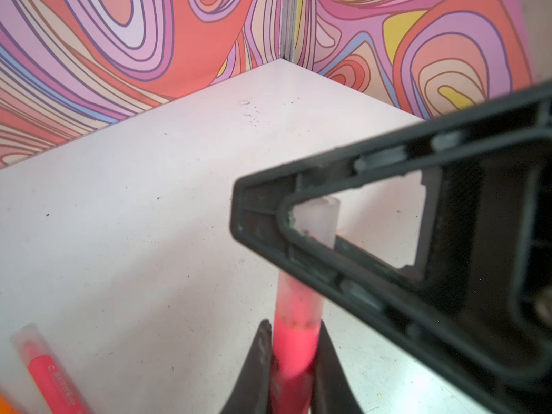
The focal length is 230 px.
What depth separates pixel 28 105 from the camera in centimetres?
39.7

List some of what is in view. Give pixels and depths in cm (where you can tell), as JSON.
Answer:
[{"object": "translucent pen cap", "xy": [318, 222]}, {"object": "hot pink pen", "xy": [294, 344], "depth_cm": 7.1}]

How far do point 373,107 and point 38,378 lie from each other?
0.675 m

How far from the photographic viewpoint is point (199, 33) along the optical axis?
0.545 meters

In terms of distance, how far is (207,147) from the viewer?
1.456ft

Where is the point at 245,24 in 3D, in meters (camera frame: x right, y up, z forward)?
(-0.081, 0.462, 0.622)

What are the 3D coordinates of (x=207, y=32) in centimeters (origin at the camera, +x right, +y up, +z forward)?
(-16.2, 39.3, 55.7)

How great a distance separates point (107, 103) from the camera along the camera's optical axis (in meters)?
0.478

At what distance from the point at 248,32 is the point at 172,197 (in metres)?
0.524

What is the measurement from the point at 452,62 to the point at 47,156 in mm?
821

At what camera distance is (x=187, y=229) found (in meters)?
0.329

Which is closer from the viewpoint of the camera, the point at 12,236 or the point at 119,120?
the point at 12,236

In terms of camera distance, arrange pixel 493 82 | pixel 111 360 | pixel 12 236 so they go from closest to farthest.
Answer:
pixel 111 360
pixel 12 236
pixel 493 82

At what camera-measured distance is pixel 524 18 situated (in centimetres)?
39.6

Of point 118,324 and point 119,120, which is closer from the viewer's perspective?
point 118,324

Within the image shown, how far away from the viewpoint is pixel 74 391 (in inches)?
8.68

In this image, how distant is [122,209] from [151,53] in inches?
13.33

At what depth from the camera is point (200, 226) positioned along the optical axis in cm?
33.3
